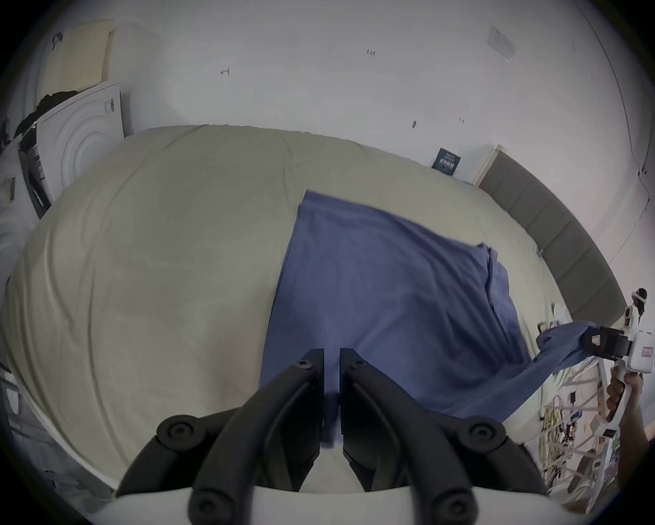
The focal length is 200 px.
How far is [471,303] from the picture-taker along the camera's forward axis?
1.063 feet

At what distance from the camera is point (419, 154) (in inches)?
38.31

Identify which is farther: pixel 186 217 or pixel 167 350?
pixel 186 217

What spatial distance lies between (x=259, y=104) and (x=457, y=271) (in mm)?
1035

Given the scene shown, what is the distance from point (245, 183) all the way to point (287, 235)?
0.19 meters

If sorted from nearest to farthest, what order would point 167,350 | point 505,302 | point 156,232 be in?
1. point 167,350
2. point 156,232
3. point 505,302

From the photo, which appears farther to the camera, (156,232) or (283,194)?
(283,194)

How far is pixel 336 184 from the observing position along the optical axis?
1.609ft

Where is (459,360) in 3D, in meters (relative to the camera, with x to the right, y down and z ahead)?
(0.210, 0.156, 0.254)

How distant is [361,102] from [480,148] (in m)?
0.82

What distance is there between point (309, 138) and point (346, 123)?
0.26 metres

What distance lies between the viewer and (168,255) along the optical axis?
0.826 ft

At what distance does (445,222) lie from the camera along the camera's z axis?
20.55 inches

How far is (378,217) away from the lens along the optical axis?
41.5 centimetres

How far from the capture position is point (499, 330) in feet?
0.94

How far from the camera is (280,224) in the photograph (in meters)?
0.35

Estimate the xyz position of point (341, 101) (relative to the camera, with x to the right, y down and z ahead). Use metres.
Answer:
(0.060, -0.758, 0.758)

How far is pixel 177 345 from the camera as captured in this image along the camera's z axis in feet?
0.61

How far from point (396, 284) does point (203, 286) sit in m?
0.29

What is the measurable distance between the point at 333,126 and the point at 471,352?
3.377 ft

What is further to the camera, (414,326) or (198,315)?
(414,326)

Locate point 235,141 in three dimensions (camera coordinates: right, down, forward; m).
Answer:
(-0.323, -0.420, 0.577)

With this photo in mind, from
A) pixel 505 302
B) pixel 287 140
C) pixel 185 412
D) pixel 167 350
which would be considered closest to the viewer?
pixel 185 412
